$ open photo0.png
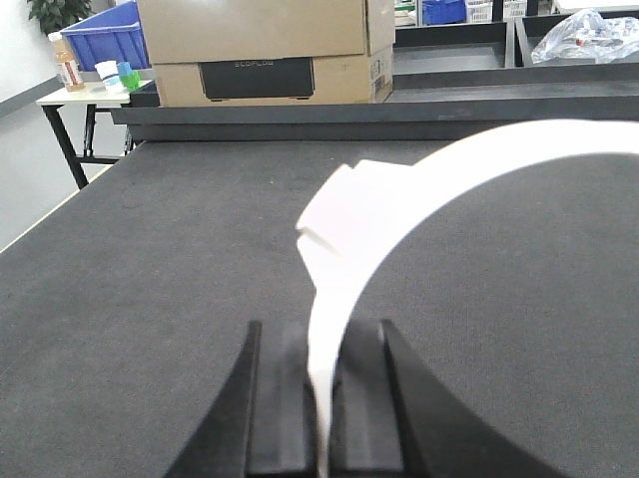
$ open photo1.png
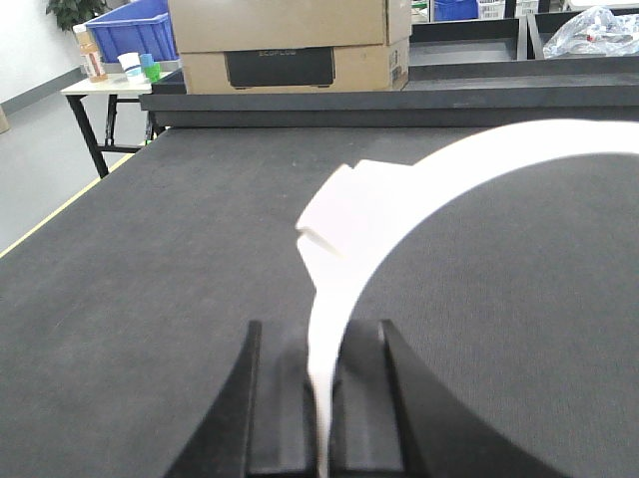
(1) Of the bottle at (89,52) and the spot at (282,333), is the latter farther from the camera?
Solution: no
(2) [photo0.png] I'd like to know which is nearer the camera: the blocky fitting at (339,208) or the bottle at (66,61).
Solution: the blocky fitting
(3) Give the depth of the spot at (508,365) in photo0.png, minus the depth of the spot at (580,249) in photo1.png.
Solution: -13.0cm
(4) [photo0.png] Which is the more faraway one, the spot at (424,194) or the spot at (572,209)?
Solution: the spot at (572,209)
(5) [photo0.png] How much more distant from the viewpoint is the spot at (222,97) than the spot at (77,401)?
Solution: 50.1cm
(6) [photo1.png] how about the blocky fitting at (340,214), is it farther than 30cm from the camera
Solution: no
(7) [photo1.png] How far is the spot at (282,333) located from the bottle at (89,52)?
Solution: 190.6cm
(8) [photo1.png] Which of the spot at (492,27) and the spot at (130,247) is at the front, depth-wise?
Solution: the spot at (130,247)
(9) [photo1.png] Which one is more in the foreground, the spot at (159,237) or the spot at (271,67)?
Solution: the spot at (159,237)
